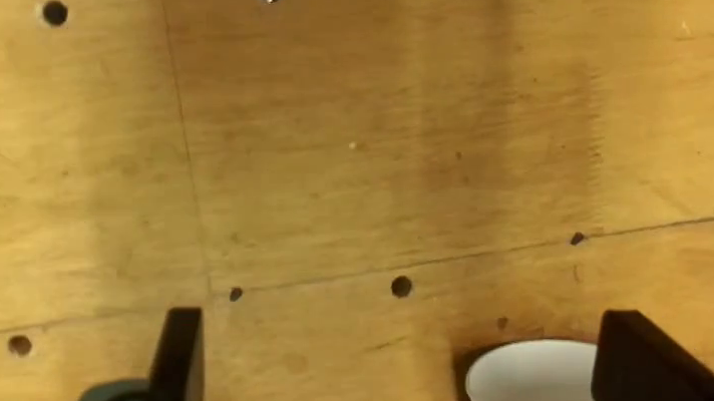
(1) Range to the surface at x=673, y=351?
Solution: 14.3 cm
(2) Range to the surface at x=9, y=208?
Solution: 27.2 cm
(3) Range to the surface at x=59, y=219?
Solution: 27.7 cm
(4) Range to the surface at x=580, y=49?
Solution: 31.1 cm
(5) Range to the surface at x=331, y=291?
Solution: 30.8 cm
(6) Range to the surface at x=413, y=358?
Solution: 32.3 cm
